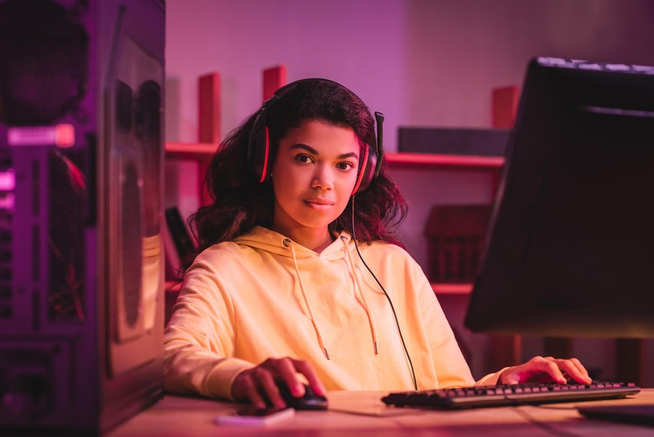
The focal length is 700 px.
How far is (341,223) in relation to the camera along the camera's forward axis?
168cm

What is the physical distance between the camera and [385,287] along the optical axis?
159cm

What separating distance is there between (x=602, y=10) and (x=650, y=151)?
2635 mm

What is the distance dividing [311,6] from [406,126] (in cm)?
63

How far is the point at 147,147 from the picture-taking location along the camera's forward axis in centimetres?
86

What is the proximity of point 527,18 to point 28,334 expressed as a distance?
278 centimetres

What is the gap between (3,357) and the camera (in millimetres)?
710

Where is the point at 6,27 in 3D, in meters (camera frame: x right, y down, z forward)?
(-0.34, -0.20, 0.73)

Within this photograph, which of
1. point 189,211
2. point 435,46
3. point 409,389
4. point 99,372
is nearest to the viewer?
point 99,372

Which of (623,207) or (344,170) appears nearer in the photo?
(623,207)

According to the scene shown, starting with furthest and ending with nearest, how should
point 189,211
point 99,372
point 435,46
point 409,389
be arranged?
point 435,46
point 189,211
point 409,389
point 99,372

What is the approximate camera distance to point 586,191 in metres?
0.76

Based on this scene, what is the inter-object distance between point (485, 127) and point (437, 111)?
0.70 feet

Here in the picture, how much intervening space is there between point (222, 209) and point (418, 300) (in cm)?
50

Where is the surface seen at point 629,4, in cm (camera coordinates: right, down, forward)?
(136, -96, 312)

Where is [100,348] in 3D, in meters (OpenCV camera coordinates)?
(-0.23, 0.13, 0.71)

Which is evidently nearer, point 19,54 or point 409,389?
point 19,54

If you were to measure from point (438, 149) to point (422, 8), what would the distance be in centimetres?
72

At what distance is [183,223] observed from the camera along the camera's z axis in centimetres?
237

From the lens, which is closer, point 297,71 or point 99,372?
point 99,372

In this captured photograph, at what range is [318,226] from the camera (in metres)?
1.54

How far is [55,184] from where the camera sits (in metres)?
0.71

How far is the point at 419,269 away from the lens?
5.45ft
